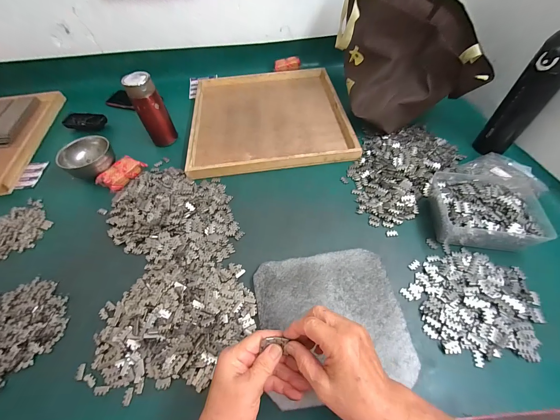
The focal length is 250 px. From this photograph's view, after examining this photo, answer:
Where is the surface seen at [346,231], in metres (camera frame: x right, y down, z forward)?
(0.128, 0.041, 0.480)

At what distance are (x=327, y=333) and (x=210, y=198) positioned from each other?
362 millimetres

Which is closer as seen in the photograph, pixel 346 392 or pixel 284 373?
pixel 346 392

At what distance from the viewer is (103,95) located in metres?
0.80

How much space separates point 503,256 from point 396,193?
0.738 ft

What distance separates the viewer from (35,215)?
1.745ft

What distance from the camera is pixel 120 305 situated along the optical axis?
1.328 ft

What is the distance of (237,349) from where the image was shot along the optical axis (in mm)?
282

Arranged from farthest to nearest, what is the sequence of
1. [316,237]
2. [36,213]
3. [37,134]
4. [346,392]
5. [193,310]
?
[37,134] > [36,213] > [316,237] > [193,310] > [346,392]

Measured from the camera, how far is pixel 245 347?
0.29 metres

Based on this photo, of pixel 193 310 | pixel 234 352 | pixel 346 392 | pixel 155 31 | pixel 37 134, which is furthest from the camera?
pixel 155 31

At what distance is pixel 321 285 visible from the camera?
0.41 meters

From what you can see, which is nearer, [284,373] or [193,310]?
[284,373]

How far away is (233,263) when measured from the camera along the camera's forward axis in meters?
0.44

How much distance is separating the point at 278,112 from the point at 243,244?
419 millimetres

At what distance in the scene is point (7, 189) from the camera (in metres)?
0.58

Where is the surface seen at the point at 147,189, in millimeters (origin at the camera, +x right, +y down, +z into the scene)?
(-286, -43, 538)

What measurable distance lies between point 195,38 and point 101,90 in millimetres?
350

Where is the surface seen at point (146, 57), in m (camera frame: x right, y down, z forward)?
(-0.439, -0.504, 0.822)

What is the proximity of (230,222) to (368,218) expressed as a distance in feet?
0.89

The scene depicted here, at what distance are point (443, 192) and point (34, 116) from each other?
1066mm

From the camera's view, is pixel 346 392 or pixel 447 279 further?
pixel 447 279

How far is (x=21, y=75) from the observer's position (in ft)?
2.61
